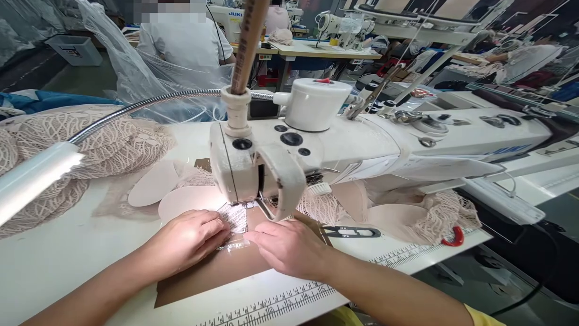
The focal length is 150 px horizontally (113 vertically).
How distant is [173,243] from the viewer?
15.2 cm

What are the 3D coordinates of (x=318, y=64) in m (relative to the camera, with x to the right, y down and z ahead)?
(0.295, -1.363, 1.620)

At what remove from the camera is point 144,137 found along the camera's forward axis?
0.262m

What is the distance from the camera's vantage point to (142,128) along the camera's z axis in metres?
0.268

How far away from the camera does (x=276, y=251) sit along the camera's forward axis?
0.600 feet

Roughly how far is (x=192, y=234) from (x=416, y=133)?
280 mm

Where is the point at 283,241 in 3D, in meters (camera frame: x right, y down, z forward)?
(-0.009, 0.133, 0.190)

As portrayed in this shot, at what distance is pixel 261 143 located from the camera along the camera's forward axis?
10.1 cm

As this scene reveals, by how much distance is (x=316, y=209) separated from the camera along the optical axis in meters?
0.278

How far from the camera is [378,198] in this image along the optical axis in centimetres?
35.4

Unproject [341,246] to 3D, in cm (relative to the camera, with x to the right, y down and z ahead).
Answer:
(8.5, 18.7, 26.8)

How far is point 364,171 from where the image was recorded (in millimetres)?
143

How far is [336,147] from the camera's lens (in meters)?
0.121

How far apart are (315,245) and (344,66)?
7.161 feet

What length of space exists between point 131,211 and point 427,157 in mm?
407
